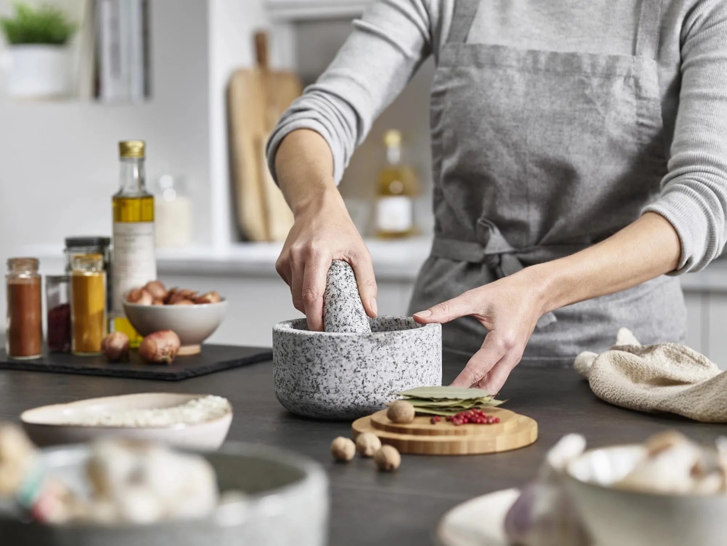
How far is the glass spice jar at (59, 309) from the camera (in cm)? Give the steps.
Edge pixels: (57, 275), (59, 352)
Real size ≈ 12.7 cm
Size in pixels = √((59 − 57)² + (352 − 275)²) = 77 px
Focal length ≈ 940 px
Distance from the camera = focal length × real size ÷ size in pixels = 940 × 12.7 ÷ 77 = 155.0 cm
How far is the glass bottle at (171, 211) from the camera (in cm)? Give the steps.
Edge pixels: (172, 175), (172, 248)
Real size ≈ 23.2 cm
Size in pixels = 248 − 175 = 73 px
Distance from the camera = focal length × real size ÷ size in pixels = 940 × 23.2 ÷ 73 = 298.7 cm
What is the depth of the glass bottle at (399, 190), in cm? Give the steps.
Edge pixels: (399, 130), (390, 237)
Real size ≈ 36.7 cm
Size in pixels = √((399 − 390)² + (237 − 130)²) = 107 px
Distance from the camera = focal length × real size ÷ size in pixels = 940 × 36.7 ÷ 107 = 322.4 cm
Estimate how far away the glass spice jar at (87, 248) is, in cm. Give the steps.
Edge pixels: (107, 236), (109, 313)
Real size ≈ 13.0 cm
Size in pixels = √((109 − 107)² + (313 − 236)²) = 77 px
Distance from the camera = focal length × real size ÷ size in pixels = 940 × 13.0 ÷ 77 = 158.7 cm
